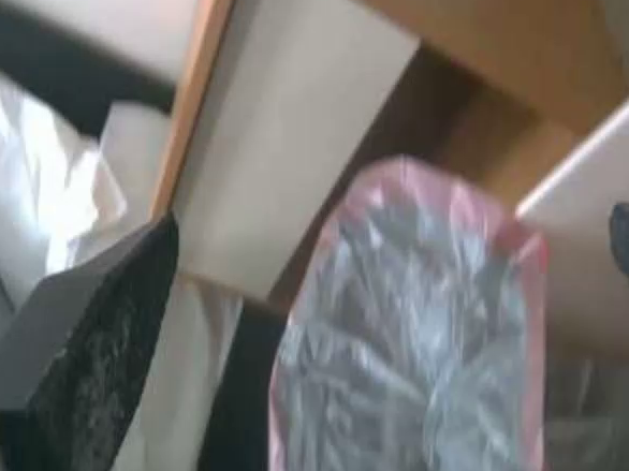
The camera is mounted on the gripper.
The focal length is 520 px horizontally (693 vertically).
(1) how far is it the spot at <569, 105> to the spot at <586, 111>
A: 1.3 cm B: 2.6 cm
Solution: B
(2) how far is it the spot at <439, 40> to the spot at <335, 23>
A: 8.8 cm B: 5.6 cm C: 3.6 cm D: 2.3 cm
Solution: A
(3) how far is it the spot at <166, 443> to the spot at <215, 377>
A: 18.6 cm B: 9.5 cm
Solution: B
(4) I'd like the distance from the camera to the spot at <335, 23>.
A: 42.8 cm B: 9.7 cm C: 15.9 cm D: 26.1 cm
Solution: A
